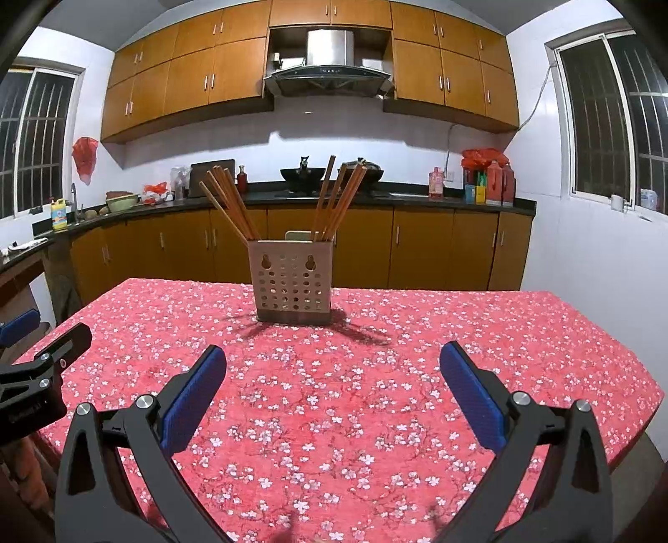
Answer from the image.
Q: Of the two, the beige perforated utensil holder at (291, 281) and the red floral cloth at (355, 401), which one is farther back?
A: The beige perforated utensil holder is more distant.
Q: Of the two, the point at (268, 216) and the point at (147, 388), which one is farther back?
A: The point at (268, 216) is more distant.
Q: Of the two, the point at (413, 276) and the point at (145, 359), which one is farther back?
A: The point at (413, 276) is more distant.
Q: Of the two, the point at (378, 424) and the point at (365, 152), which one is farther back?
A: The point at (365, 152) is more distant.
Q: the depth at the point at (365, 465)?
A: I'd estimate 7.3 inches.
Q: Please compute the straight-line distance between the point at (378, 424) and the beige perforated utensil holder at (291, 281).
A: Straight line: 9.8 inches.
Q: Estimate how far the point at (413, 276) lies from the red floral cloth at (355, 401) in the physical scene.
A: Somewhere around 57.9 inches.
